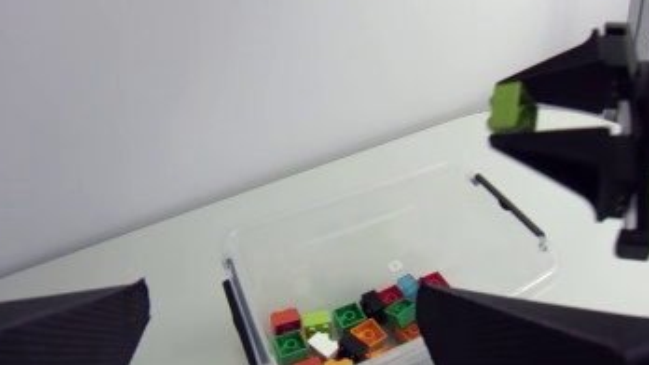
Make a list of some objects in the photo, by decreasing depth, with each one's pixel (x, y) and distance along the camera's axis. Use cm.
green block: [349, 315]; 49.1 cm
black block: [372, 304]; 48.4 cm
green block: [314, 321]; 47.5 cm
orange block: [368, 332]; 46.1 cm
red block: [288, 319]; 45.8 cm
green block: [401, 313]; 45.0 cm
black block: [351, 347]; 44.0 cm
green block: [513, 108]; 22.3 cm

